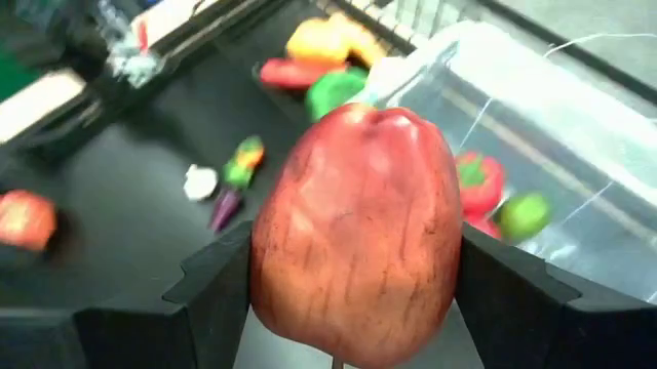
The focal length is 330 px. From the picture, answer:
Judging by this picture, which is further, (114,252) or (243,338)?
(114,252)

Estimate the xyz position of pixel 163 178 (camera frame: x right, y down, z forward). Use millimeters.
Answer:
(-227, -5, 464)

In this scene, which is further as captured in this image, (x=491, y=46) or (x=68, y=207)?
(x=68, y=207)

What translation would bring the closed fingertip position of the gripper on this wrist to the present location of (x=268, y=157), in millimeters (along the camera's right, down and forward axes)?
(-90, -52, 346)

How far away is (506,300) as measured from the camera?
74 millimetres

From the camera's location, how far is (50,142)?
0.50m

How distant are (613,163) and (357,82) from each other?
0.775 ft

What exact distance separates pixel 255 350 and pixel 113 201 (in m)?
0.29

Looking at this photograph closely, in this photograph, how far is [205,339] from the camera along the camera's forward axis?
6.7cm

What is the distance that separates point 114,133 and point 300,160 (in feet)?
1.74

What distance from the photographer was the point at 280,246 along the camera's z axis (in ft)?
0.28

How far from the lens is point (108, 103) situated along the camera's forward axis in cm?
51.1

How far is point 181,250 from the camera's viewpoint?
0.42m

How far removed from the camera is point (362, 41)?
1.542 ft

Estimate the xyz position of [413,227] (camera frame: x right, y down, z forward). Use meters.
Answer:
(0.021, 0.011, 0.083)

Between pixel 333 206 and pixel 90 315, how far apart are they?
5.5 centimetres

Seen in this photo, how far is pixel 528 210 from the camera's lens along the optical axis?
33.4cm

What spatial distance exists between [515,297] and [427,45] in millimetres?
289

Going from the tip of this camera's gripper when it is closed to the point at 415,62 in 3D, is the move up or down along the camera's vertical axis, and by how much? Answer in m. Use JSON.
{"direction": "up", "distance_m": 0.128}

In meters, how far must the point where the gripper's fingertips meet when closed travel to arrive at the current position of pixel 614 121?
0.26

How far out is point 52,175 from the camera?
19.44 inches

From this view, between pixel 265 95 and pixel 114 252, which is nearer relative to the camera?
pixel 114 252

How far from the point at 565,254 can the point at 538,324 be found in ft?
1.18

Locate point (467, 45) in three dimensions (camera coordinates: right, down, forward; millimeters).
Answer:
(132, -129, 314)

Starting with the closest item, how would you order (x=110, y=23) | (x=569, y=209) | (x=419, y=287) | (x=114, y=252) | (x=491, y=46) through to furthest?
1. (x=419, y=287)
2. (x=491, y=46)
3. (x=569, y=209)
4. (x=114, y=252)
5. (x=110, y=23)

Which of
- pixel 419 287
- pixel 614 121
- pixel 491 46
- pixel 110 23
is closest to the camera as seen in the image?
pixel 419 287

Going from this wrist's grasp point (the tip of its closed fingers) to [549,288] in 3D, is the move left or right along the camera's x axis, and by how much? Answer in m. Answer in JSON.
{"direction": "right", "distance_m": 0.032}
